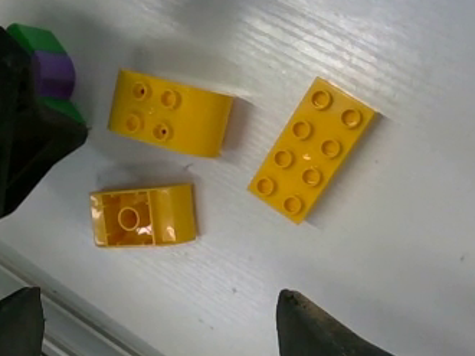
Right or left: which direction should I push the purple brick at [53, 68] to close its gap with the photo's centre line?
right
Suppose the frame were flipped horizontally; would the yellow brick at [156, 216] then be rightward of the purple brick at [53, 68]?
no
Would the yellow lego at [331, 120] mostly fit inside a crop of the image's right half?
yes
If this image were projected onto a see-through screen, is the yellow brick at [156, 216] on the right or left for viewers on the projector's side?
left
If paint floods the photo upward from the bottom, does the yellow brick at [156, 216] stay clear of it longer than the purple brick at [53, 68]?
no
